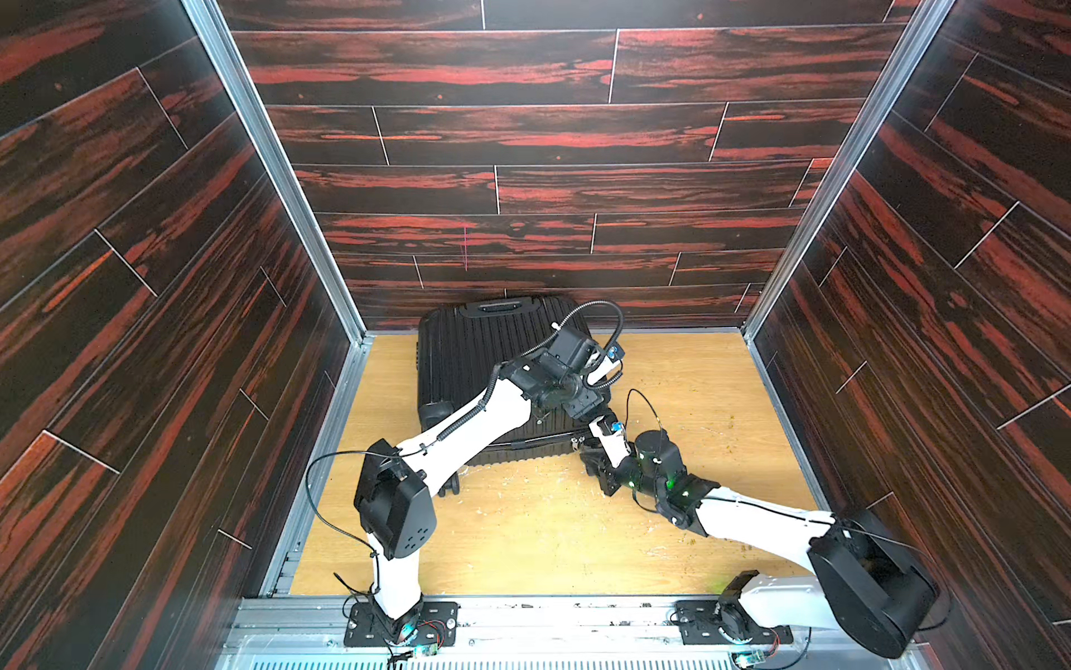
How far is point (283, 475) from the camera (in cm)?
90.9
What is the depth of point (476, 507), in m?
0.895
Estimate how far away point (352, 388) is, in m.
1.125
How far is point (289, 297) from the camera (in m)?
0.933
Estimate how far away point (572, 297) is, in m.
1.137
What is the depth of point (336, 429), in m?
1.045
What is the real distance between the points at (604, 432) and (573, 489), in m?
0.234
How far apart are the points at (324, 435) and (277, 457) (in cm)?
18.1
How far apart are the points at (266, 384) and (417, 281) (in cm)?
44.2
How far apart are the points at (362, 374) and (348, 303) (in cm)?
20.5
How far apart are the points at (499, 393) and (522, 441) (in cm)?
31.1
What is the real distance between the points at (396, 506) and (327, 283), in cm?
83.4
